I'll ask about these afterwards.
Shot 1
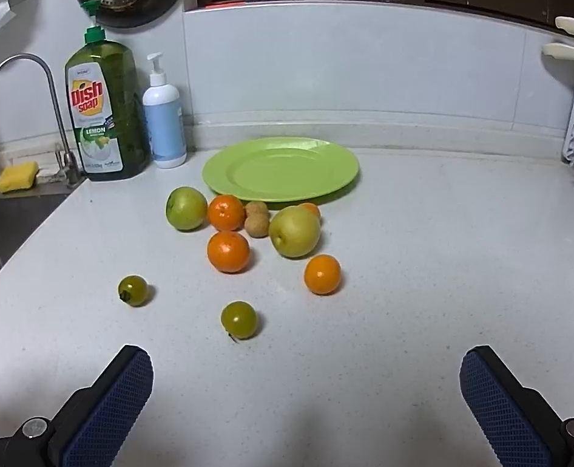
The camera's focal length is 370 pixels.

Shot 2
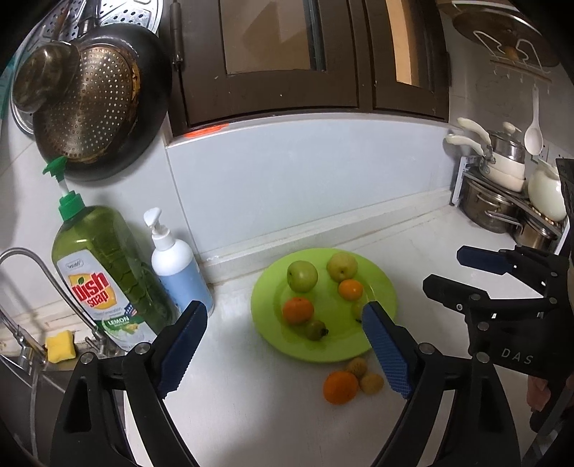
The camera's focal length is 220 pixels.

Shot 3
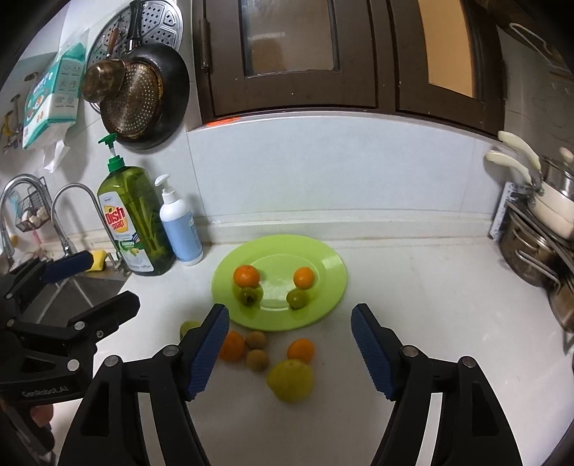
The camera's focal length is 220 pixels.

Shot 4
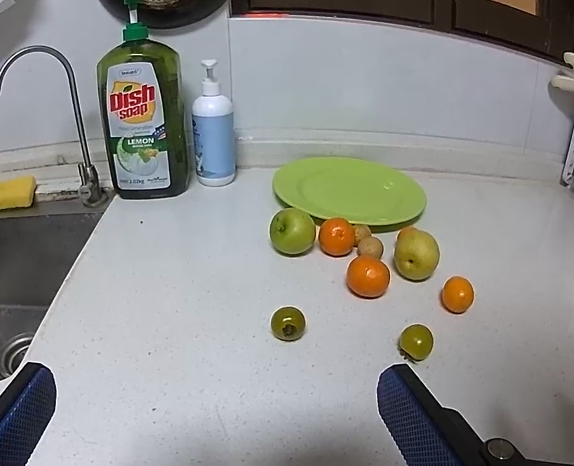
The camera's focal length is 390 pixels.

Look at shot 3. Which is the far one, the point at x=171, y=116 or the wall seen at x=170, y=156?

the wall seen at x=170, y=156

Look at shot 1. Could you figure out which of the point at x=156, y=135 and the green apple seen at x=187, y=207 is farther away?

the point at x=156, y=135

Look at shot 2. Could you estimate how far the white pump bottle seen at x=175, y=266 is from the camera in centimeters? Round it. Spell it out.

twenty-five centimetres

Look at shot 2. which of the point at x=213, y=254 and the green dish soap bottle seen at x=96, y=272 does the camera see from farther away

the point at x=213, y=254

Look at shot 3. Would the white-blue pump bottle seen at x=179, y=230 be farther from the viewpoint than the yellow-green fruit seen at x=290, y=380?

yep

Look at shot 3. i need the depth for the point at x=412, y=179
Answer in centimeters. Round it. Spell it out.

thirty-eight centimetres

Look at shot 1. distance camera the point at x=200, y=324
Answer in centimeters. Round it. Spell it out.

thirty-one centimetres

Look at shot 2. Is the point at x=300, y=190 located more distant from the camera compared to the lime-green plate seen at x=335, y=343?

yep

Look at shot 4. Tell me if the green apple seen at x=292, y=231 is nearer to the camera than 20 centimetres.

nope

